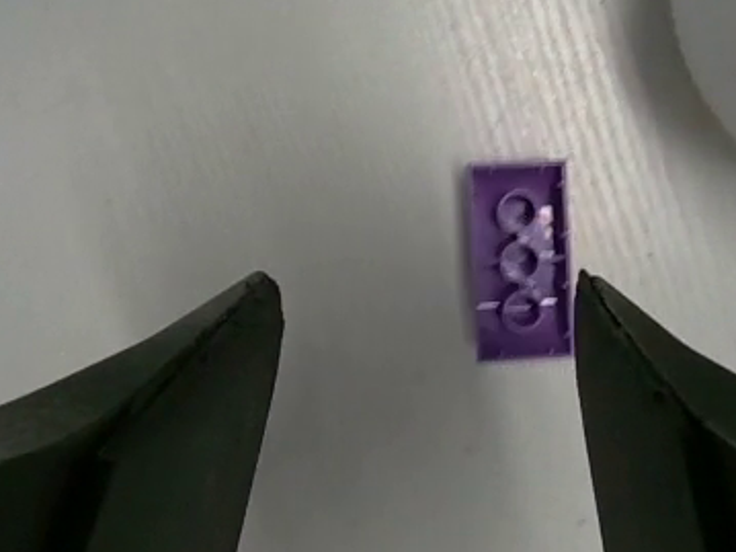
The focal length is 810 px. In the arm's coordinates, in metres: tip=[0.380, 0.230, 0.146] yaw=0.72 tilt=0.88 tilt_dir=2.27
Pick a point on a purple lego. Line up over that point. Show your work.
Purple lego: at (519, 259)
Where the gripper would land: (430, 248)
Error right in the picture ≈ 0.029 m
Error up in the picture ≈ -0.002 m
Picture right, in the arm's axes = (cos(yaw), sin(yaw)) = (cos(0.72), sin(0.72)) = (0.752, 0.659)
Picture up, in the arm's axes = (-sin(yaw), cos(yaw)) = (-0.659, 0.752)
Move = error right × picture right + error up × picture up = 0.029 × (0.752, 0.659) + (-0.002) × (-0.659, 0.752) = (0.023, 0.018) m
Target = tip + move = (0.380, 0.230) + (0.023, 0.018) = (0.403, 0.248) m
Length of the move = √(0.023² + 0.018²) = 0.029 m
Already lined up (within 0.02 m)? 0.029 ≥ 0.02, so no
